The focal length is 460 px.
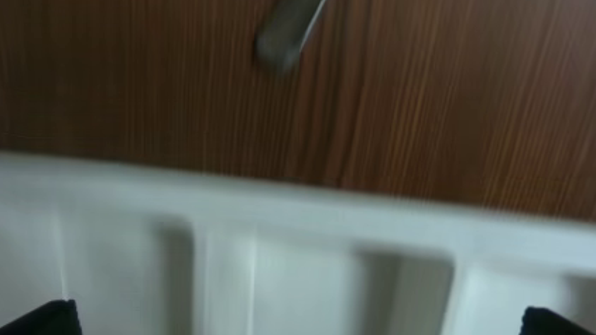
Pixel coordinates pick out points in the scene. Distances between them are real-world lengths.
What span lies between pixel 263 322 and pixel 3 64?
7.19 inches

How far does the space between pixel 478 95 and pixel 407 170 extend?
4.5 centimetres

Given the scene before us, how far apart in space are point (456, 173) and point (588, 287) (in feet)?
0.29

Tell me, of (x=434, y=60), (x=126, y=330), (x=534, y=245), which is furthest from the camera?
(x=126, y=330)

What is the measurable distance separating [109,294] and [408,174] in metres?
0.17

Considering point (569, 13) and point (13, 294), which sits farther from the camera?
point (13, 294)

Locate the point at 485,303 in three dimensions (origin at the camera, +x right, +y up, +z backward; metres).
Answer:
(0.094, -0.068, -0.232)

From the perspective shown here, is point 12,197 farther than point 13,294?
No

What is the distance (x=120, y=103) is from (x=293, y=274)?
0.12 m

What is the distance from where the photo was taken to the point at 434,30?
7.61 inches

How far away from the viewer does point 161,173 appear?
225mm

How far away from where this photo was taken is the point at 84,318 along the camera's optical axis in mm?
260

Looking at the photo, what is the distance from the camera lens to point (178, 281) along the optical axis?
0.801 ft

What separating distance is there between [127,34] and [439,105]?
0.470 feet

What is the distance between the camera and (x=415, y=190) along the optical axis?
0.22m

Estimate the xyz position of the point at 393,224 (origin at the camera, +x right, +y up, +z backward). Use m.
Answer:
(0.036, -0.021, -0.176)

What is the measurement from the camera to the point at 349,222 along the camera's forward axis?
177 millimetres

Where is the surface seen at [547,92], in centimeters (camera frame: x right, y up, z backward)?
(10.8, 3.3, -19.8)

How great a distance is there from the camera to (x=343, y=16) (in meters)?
0.19

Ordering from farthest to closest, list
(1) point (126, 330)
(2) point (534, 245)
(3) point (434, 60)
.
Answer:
(1) point (126, 330) > (3) point (434, 60) > (2) point (534, 245)

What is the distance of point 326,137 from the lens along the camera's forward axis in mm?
213

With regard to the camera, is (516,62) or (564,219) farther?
(564,219)

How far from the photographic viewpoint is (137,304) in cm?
25.3
